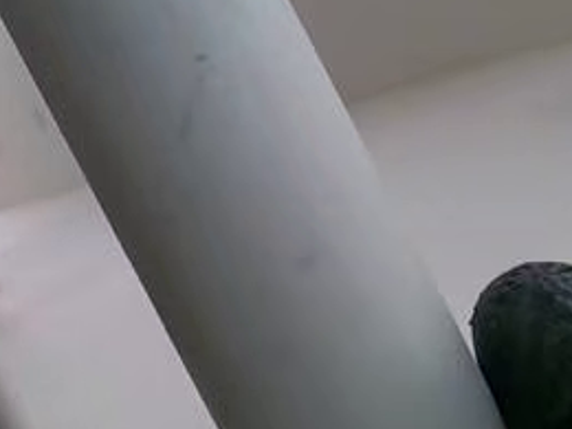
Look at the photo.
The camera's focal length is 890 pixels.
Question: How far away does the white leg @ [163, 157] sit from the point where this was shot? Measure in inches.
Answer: Approximately 3.0 in.

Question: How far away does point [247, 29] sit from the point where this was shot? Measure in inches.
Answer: Approximately 3.1 in.

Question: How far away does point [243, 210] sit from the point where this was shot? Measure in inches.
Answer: Approximately 3.1 in.

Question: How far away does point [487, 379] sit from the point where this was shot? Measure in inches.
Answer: Approximately 3.8 in.

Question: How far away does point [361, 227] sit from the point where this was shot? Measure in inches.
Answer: Approximately 3.4 in.

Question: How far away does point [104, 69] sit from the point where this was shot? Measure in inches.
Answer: Approximately 3.0 in.

